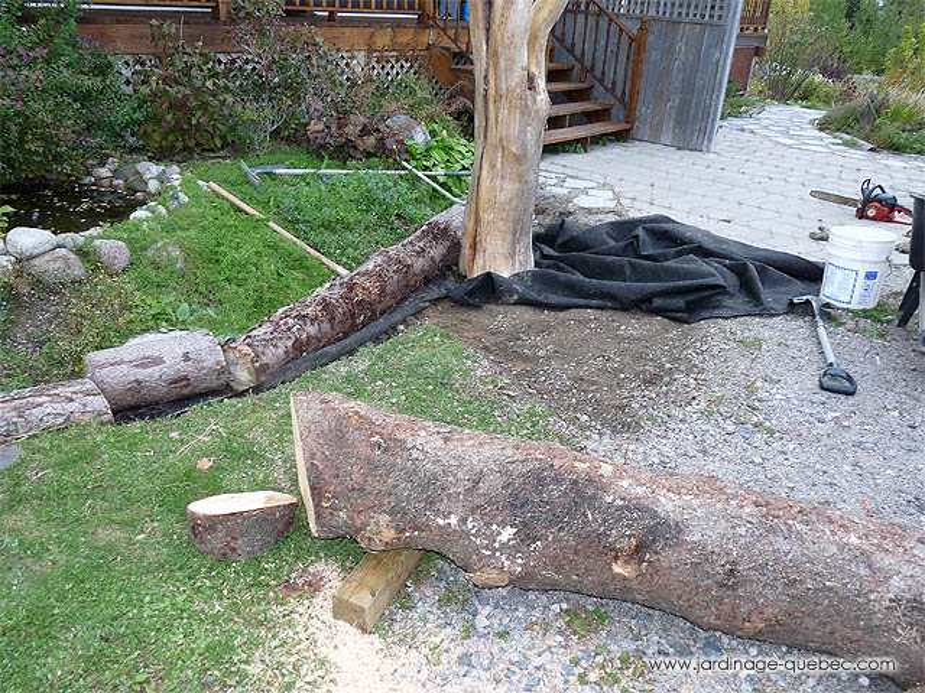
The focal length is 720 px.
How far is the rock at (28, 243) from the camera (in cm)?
338.0
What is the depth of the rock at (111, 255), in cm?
332.0
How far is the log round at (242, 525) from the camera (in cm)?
189.2
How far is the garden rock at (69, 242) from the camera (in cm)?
345.0
